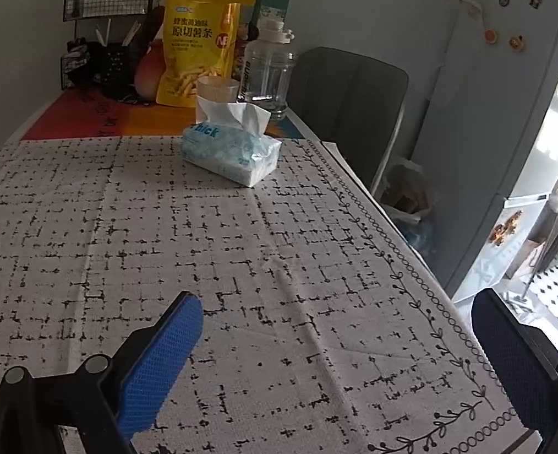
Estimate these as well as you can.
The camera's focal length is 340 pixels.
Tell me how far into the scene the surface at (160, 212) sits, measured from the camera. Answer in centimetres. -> 43.1 centimetres
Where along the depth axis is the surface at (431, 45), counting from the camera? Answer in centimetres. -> 112.7 centimetres
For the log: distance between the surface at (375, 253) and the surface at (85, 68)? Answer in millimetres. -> 895 millimetres
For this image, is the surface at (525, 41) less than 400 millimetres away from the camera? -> No
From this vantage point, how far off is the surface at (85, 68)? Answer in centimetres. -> 76.6 centimetres
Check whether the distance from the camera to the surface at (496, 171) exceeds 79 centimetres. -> Yes
